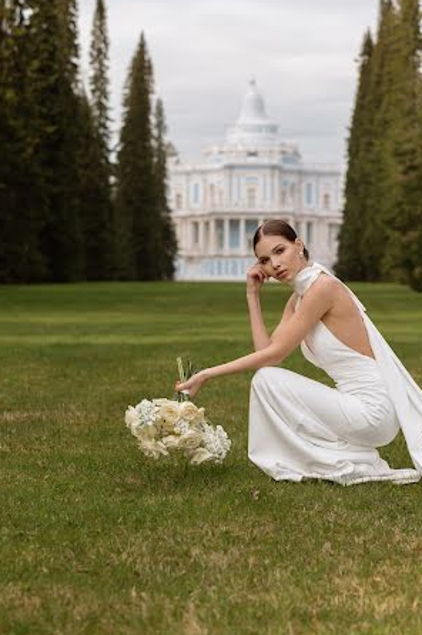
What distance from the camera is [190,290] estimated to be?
144 feet

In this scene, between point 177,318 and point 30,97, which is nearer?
point 177,318

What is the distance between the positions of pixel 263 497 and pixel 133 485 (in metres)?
0.74

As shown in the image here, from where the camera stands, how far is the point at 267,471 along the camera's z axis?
21.7 ft

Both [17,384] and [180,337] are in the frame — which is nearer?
[17,384]

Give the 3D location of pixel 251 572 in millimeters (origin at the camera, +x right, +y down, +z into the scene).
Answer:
(149, 934, 4636)

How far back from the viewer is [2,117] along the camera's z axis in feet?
129

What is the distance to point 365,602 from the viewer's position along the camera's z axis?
13.8 ft

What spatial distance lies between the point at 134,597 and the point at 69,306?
25296 millimetres

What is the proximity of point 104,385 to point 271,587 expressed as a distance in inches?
293

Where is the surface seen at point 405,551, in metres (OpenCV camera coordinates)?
(0.78, 0.94, 5.06)

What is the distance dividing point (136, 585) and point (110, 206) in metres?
59.9

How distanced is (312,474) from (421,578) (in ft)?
6.73

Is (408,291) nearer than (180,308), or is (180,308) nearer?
(180,308)

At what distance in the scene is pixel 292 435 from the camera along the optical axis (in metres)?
6.52

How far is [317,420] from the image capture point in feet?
21.5

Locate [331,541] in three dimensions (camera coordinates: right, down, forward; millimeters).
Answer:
(496, 922, 5215)

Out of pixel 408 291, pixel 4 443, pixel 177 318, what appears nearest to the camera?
pixel 4 443

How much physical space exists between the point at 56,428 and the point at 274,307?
19814mm

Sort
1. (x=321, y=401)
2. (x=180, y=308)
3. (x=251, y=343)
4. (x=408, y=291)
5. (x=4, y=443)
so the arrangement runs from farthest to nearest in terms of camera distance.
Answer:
(x=408, y=291) → (x=180, y=308) → (x=251, y=343) → (x=4, y=443) → (x=321, y=401)

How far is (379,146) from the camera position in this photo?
6129 centimetres

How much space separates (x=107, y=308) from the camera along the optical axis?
27993mm

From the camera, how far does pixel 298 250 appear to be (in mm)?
6418
